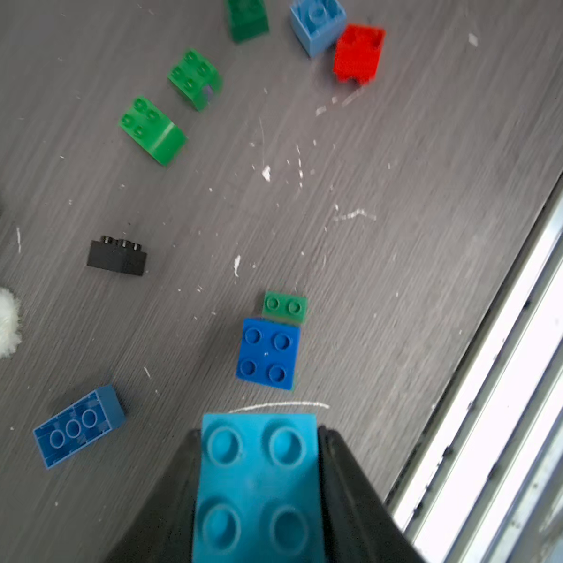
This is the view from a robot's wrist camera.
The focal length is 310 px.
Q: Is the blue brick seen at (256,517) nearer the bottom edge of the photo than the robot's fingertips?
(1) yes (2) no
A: (1)
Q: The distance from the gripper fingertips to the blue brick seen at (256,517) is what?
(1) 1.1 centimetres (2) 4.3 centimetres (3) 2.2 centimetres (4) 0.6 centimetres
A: (3)
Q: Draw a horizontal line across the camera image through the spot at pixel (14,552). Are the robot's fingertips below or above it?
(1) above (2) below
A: (1)
